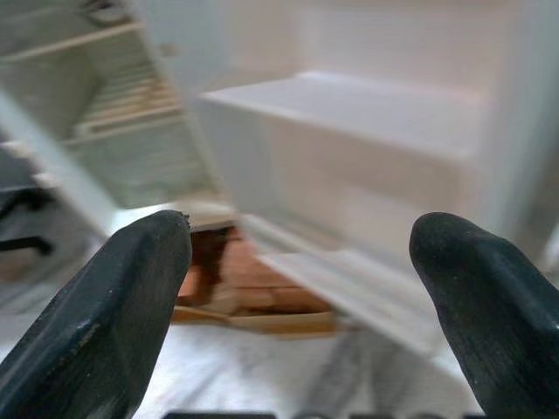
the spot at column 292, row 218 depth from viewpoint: 53.3 cm.
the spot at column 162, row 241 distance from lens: 8.0 cm.
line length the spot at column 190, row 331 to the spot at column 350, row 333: 38.3 cm.
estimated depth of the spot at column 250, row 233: 57.9 cm.
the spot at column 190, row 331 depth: 86.8 cm.
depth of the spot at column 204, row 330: 86.2 cm.
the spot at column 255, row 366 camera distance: 78.8 cm.
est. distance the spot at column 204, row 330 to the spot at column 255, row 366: 15.8 cm.
